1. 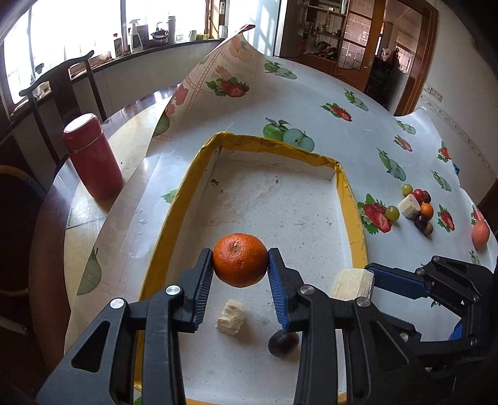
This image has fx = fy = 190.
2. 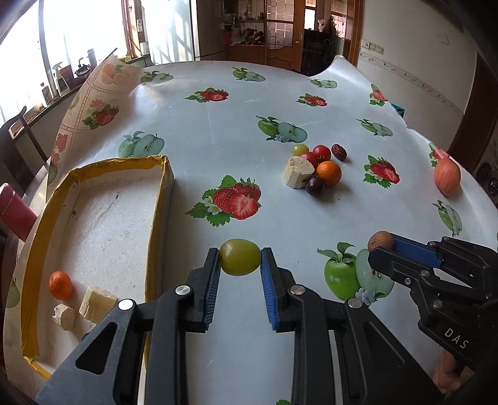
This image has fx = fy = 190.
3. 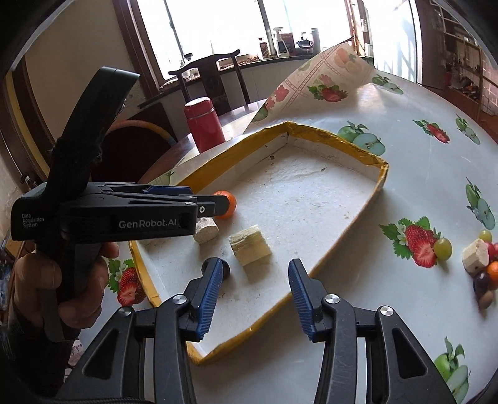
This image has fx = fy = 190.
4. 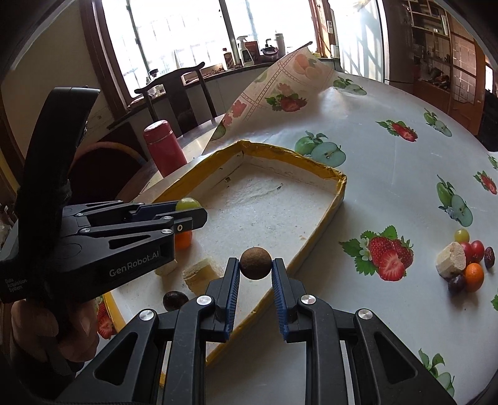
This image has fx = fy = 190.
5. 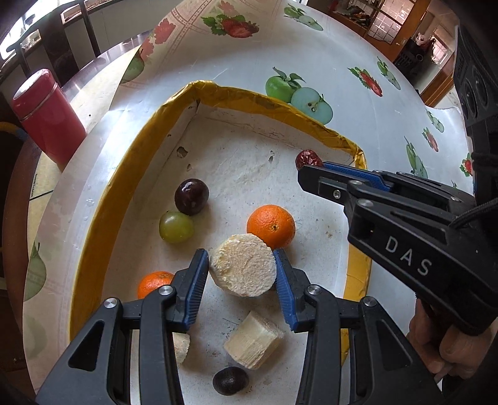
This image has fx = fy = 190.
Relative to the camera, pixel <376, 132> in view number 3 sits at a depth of 26.4 centimetres.
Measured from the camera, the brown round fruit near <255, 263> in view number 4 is 11.4 centimetres away.
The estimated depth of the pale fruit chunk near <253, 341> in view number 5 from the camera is 9.7 centimetres.
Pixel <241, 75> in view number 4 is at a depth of 106.0 centimetres.
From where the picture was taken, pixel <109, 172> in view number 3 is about 103.2 centimetres away.
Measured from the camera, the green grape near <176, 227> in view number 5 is 12.8 centimetres away.
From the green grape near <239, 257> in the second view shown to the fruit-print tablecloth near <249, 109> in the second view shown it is 32.4 centimetres.
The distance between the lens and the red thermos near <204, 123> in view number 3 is 36.2 centimetres.
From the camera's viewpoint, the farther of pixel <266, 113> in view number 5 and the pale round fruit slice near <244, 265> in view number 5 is pixel <266, 113> in view number 5.
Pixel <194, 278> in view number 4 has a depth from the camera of 16.5 centimetres.
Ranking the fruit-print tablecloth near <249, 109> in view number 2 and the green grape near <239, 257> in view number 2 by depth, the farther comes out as the fruit-print tablecloth.
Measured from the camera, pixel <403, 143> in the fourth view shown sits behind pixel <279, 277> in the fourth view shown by 15.2 centimetres.
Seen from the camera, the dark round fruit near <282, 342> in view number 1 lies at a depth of 12.0 centimetres.
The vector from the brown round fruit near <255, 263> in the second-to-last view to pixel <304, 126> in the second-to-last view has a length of 31.0 centimetres.
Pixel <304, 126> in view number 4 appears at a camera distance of 33.1 centimetres.
